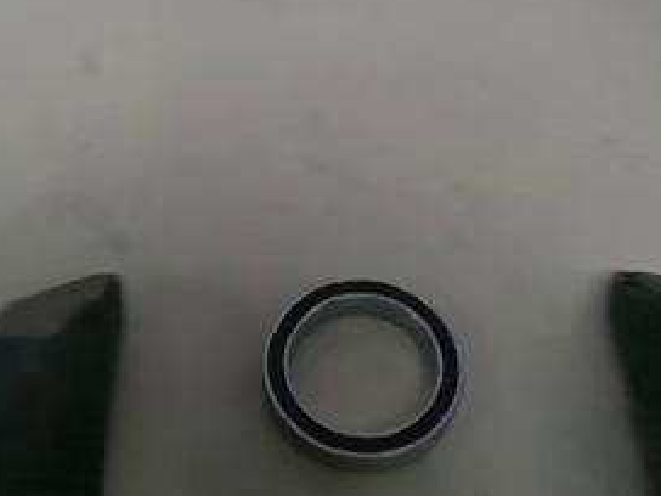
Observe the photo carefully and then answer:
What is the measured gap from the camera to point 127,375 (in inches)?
4.03

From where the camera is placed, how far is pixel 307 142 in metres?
0.121

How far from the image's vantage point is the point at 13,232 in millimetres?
113

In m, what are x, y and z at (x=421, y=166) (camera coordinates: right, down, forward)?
(0.011, -0.010, 0.119)

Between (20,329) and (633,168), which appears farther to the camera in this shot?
(633,168)

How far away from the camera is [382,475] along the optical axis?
0.097m

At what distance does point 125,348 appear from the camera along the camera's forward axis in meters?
0.104

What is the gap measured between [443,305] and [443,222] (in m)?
0.011

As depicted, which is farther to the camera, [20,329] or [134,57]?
[134,57]

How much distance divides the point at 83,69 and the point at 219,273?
3.8 cm

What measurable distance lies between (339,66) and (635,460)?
0.203 feet

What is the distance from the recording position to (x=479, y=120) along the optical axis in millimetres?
124

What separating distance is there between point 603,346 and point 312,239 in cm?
3.4

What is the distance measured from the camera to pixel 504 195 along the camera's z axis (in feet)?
0.383

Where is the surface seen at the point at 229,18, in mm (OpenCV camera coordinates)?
(-14, -32, 133)

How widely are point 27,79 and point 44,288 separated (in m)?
0.034

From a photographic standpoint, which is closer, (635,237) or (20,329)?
(20,329)

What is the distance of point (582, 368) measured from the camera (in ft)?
0.341

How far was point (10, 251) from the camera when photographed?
111 millimetres

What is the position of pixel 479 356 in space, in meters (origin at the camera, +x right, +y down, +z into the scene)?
(0.016, 0.011, 0.105)

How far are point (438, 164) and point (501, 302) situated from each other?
0.021 m
